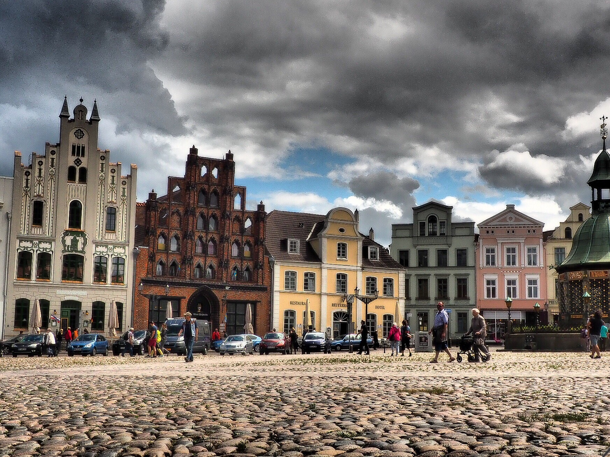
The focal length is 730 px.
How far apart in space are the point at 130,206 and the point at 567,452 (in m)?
53.3

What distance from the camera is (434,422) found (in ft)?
26.4

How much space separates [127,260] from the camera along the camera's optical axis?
184ft

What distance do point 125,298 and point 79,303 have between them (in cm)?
329

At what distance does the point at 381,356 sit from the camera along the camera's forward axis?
115 ft

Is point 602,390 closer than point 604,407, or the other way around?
point 604,407

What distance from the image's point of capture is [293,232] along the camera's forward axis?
6653cm

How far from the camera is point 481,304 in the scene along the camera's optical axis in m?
69.5

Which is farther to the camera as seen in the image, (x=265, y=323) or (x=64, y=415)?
(x=265, y=323)

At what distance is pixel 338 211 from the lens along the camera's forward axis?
219ft

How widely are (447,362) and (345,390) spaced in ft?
43.1

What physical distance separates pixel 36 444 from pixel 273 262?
55757 mm

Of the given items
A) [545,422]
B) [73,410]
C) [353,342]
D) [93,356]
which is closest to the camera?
[545,422]

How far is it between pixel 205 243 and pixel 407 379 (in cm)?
4513

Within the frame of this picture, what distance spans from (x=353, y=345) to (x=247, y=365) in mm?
26828

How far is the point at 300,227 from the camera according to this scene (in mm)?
67585

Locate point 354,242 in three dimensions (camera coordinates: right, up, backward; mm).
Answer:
(4499, -1304, -67043)

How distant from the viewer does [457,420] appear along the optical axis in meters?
8.19

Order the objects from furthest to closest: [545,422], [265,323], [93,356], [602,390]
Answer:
[265,323]
[93,356]
[602,390]
[545,422]

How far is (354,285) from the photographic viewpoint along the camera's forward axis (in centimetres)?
6607

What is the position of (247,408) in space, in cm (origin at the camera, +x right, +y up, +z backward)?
(-76, -239, -973)

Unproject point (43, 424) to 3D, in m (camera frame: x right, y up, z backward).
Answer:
(-2.83, -2.13, -7.96)

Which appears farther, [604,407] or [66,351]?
[66,351]
